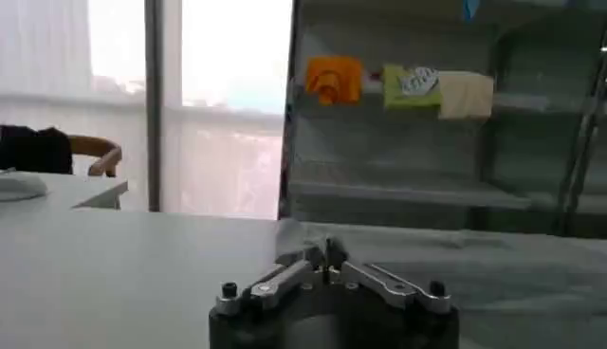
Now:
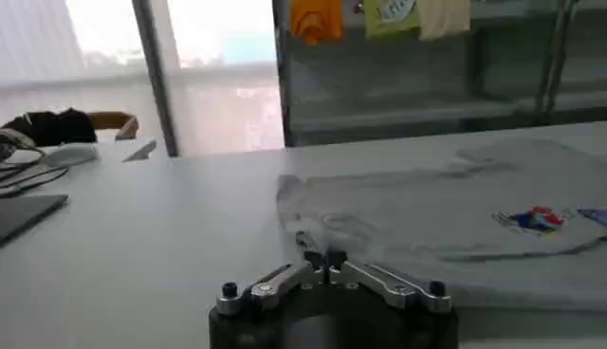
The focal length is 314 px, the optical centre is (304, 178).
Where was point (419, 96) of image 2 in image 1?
[427, 174]
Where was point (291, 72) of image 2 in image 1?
[297, 130]
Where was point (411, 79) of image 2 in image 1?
[419, 155]
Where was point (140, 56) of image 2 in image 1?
[143, 85]
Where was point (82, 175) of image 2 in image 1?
[5, 221]
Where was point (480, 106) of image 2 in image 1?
[494, 196]
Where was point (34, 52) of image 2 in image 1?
[31, 65]
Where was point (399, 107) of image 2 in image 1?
[408, 183]
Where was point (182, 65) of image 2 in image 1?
[184, 103]
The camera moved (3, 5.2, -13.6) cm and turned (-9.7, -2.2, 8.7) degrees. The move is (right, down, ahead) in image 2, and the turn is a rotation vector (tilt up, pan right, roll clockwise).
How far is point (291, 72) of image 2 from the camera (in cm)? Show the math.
Match in image 1: (297, 130)
Lens distortion: small
With the camera's turn undone = (297, 130) rotated by (9.7, 2.2, -8.7) degrees = (297, 75)
Disparity in x = 297 − 291 = 6 px, too small to triangulate
Depth by eye ≈ 149.4 cm
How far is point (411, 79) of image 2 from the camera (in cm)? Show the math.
Match in image 1: (419, 155)
Lens distortion: small
With the camera's turn undone = (419, 155) rotated by (9.7, 2.2, -8.7) degrees = (428, 81)
Disparity in x = 428 − 411 = 17 px
Pixels from centre = 428 − 304 = 124 px
Depth = (focal length × move right − pixels from centre × move ahead) / disparity = (314 × 3 − 124 × (-13.6)) / 17 = (942 − (-1686.4)) / 17 = 2628.4 / 17 = 154.6 cm
